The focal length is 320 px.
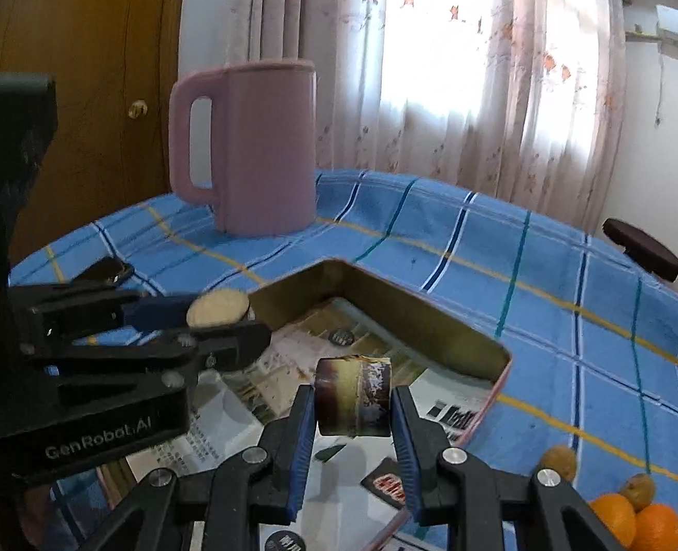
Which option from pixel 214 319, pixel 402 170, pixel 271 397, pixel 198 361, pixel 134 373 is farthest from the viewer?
pixel 402 170

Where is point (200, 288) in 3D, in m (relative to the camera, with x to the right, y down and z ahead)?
(-0.125, 0.009, 0.268)

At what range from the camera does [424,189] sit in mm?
384

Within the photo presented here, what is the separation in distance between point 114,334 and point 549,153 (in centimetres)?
184.9

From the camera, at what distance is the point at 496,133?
3.649ft

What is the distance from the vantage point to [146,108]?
2.468ft

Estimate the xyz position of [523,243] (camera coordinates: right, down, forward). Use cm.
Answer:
(20.3, -4.1, 30.8)

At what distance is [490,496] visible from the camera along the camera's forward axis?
51 millimetres

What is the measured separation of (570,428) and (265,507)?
0.647 ft

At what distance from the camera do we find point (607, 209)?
1659mm

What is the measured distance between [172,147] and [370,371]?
1.054 feet

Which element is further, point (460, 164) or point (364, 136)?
point (460, 164)

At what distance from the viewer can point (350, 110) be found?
0.93m

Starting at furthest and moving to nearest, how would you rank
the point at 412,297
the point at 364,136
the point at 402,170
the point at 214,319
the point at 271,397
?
the point at 402,170
the point at 364,136
the point at 412,297
the point at 271,397
the point at 214,319

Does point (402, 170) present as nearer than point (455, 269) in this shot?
No

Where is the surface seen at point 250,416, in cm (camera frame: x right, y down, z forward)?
(-5.1, 7.8, 16.3)

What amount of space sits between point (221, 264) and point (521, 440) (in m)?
0.30

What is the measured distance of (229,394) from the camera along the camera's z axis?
0.17 meters

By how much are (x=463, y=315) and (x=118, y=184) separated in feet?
3.34

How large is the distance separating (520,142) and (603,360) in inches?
53.35

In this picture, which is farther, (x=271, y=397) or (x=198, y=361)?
(x=271, y=397)

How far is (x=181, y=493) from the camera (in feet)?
0.19

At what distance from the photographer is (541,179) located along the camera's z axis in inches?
54.33
